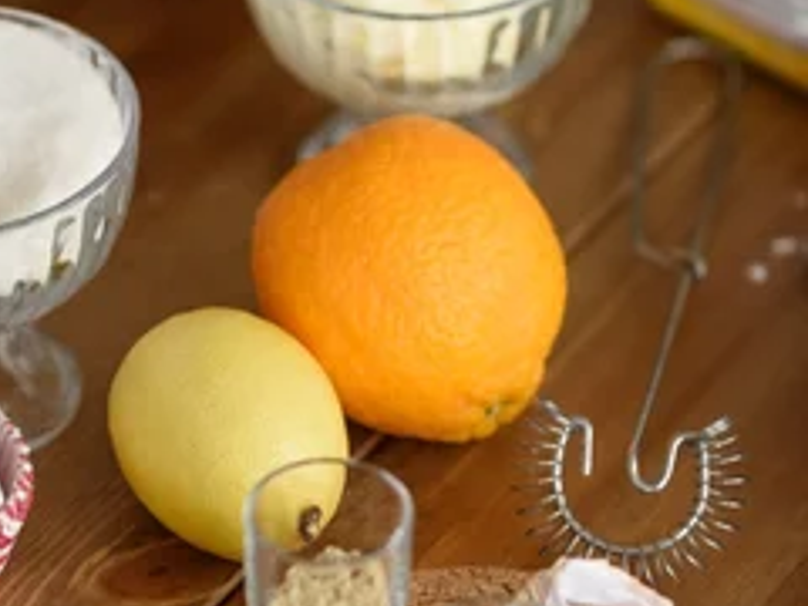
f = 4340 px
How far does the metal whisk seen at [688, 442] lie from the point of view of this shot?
About 117.2 cm
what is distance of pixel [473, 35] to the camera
About 122.2 cm
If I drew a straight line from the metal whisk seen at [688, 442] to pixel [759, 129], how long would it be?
About 15.4 cm
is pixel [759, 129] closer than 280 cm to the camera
Yes
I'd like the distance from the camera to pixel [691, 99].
About 130.5 cm
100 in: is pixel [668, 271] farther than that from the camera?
No
